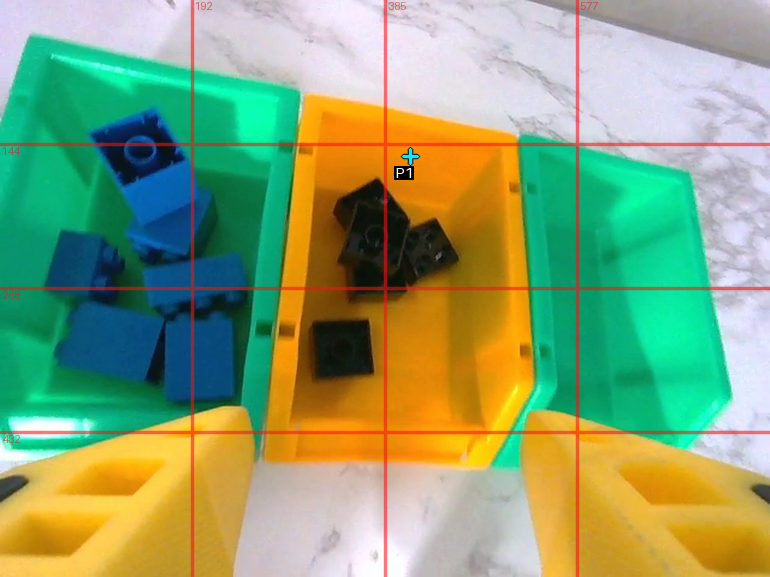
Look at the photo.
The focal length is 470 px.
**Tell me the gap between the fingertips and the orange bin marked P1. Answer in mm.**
approximately 205 mm

